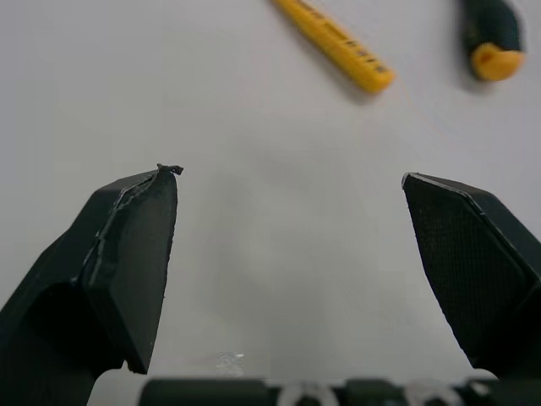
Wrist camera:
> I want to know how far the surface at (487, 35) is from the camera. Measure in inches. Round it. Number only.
8
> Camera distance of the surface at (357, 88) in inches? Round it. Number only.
7
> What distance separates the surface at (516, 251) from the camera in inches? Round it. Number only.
2
